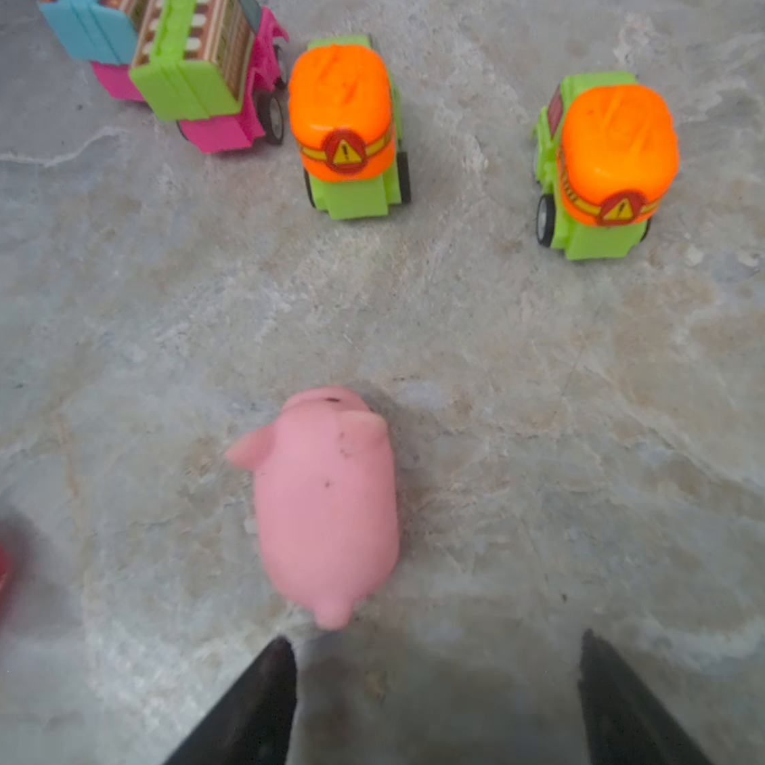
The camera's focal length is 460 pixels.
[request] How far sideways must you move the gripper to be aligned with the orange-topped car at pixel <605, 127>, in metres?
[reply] 0.041 m to the right or so.
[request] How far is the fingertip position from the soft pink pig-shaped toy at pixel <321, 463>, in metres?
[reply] Estimated at 0.045 m.
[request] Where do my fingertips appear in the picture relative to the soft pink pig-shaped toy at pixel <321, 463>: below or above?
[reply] The fingertips appear below the soft pink pig-shaped toy at pixel <321, 463> in the picture.
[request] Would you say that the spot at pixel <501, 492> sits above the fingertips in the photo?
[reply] Yes.
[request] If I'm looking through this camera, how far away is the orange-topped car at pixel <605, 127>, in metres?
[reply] 0.106 m from the camera.
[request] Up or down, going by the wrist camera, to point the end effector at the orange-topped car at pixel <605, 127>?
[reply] Up in the wrist-cam view.
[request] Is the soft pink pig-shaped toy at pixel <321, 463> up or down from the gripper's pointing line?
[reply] Shift up.
